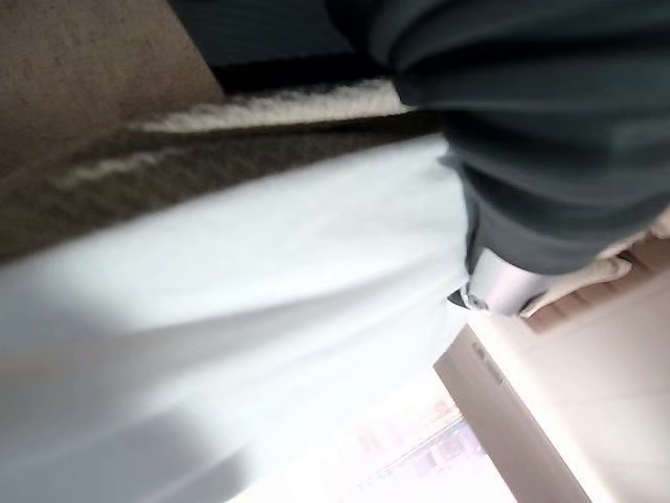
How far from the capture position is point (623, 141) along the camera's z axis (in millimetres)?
125

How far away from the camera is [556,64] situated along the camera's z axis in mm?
113

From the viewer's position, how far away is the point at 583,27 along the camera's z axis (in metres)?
0.10

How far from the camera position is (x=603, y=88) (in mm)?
112

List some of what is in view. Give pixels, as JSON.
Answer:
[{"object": "duvet", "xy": [261, 314]}]

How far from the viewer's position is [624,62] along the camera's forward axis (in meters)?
0.10

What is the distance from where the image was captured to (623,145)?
0.13 meters
